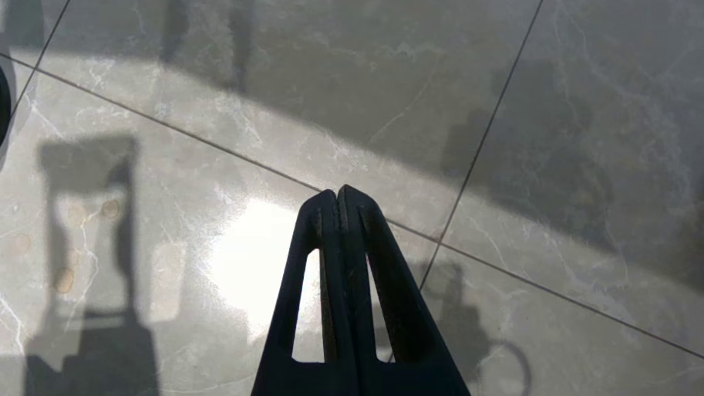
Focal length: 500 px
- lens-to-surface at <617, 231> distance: 65.2 centimeters
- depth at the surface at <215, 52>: 66.3 centimeters
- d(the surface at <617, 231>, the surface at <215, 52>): 56.8 centimeters
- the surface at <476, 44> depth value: 68.0 centimeters
